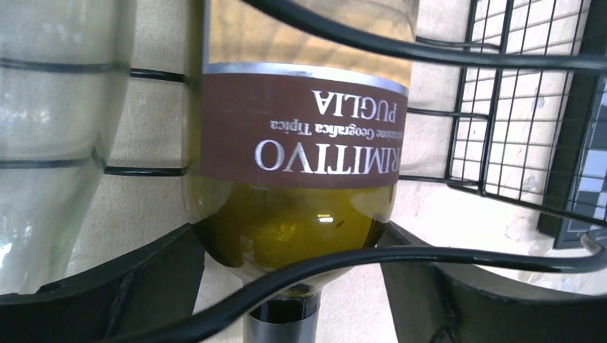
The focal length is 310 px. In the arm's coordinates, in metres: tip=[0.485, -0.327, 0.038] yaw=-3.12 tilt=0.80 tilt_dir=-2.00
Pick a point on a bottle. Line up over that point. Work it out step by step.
Bottle: pixel (295, 99)
Where the gripper would land: (279, 215)
Gap right in the image ≈ -0.022 m, after correcting for the viewing angle (in raw pixels, the point is right of the landing spot)
Gap up in the image ≈ 0.052 m
Image right, in the arm's axes = (cos(yaw), sin(yaw)) = (cos(-3.12), sin(-3.12)) = (-1.000, -0.022)
Image up, in the arm's axes = (-sin(yaw), cos(yaw)) = (0.022, -1.000)
Move = gap right × image right + gap up × image up = -0.022 × (-1.000, -0.022) + 0.052 × (0.022, -1.000) = (0.023, -0.052) m
Goal = tip + move = (0.485, -0.327) + (0.023, -0.052) = (0.508, -0.379) m
Distance to move = √(0.023² + (-0.052)²) = 0.057 m
Lined up to begin with (within 0.02 m)? 0.057 ≥ 0.02, so no
